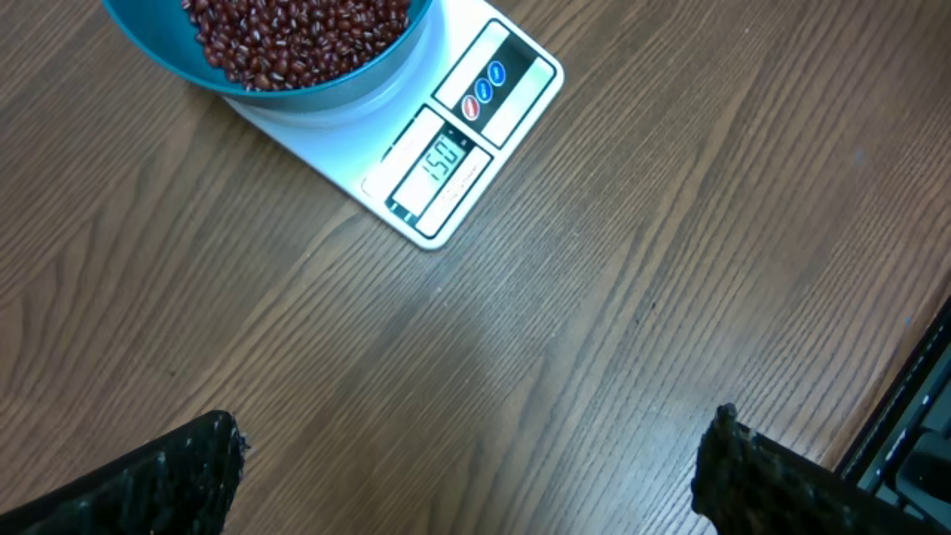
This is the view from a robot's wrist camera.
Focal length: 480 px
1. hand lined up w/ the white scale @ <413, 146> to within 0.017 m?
No.
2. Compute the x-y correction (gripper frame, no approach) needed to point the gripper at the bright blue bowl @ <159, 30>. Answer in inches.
Left by 6.3 in; up by 2.9 in.
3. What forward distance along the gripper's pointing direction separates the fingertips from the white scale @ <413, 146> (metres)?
0.233 m.
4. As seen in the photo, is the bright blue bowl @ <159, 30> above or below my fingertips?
Above.
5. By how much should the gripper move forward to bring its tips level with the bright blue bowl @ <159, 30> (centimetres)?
19.9 cm.
